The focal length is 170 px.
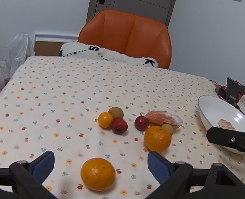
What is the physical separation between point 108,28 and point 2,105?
2.373 ft

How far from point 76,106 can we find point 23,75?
0.170m

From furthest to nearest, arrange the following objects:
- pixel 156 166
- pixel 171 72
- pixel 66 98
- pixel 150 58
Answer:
1. pixel 150 58
2. pixel 171 72
3. pixel 66 98
4. pixel 156 166

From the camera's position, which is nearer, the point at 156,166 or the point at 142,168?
the point at 156,166

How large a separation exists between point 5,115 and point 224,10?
1485mm

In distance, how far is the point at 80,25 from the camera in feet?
5.099

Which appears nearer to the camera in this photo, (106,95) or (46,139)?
(46,139)

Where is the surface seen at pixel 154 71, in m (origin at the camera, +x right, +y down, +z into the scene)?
(0.111, -0.094, 0.577)

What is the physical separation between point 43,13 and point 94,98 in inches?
57.95

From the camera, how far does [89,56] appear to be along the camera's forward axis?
76.6 cm

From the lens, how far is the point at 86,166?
0.174 m

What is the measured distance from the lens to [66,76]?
395mm

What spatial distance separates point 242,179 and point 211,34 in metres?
1.281

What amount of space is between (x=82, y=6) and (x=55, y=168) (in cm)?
162.8

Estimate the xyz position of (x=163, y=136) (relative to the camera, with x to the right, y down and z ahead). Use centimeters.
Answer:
(6.1, 5.4, 24.6)

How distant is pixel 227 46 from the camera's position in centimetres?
106.8

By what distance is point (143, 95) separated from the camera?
408 mm

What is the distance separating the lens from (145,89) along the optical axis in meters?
0.434

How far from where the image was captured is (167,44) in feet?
2.632

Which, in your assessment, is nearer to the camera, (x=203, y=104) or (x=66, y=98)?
(x=66, y=98)

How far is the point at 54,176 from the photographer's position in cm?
17.9

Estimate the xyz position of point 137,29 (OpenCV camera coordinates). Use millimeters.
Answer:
(84, -370, 858)

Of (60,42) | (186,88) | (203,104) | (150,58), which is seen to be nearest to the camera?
(203,104)
